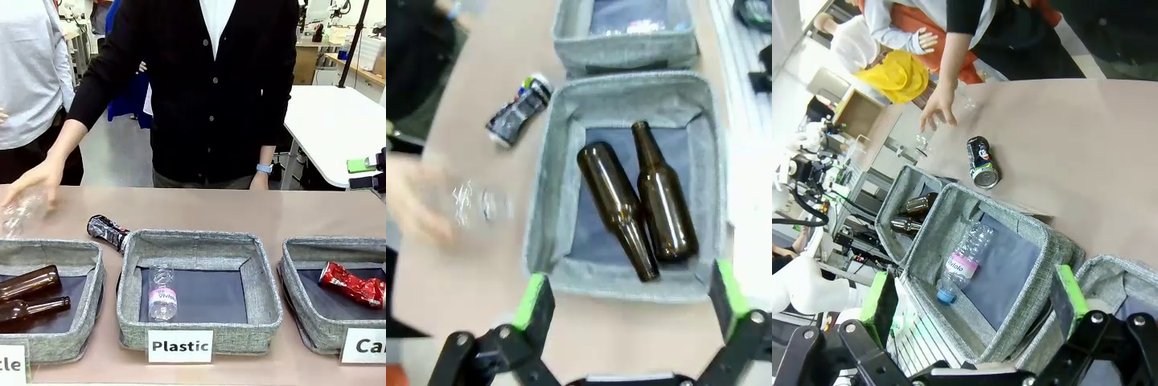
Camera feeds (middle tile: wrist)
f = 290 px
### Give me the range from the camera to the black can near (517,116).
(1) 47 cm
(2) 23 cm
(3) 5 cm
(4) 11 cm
1

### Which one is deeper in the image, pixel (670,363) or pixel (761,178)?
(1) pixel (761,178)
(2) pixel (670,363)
1

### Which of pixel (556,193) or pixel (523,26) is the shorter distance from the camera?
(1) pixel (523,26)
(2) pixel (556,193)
2

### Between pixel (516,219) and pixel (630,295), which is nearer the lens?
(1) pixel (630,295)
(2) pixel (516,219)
1

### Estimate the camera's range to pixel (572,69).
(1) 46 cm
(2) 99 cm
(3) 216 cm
1

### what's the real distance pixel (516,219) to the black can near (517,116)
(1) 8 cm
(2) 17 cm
2

